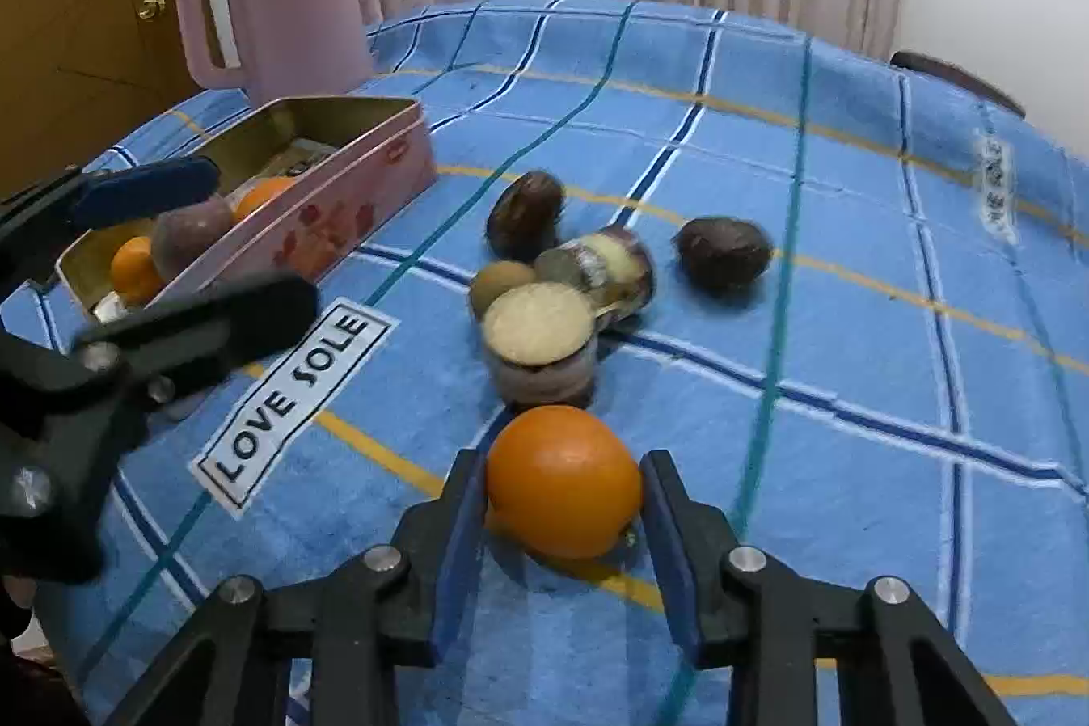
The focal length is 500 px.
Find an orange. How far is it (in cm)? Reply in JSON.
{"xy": [564, 483], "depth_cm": 10.5}
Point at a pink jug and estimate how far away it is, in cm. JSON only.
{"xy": [276, 2], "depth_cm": 32.6}
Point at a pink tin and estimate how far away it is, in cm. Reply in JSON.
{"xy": [328, 200], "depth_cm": 19.9}
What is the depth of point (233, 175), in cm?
27.6
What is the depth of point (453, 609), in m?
0.076
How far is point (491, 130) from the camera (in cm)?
30.5
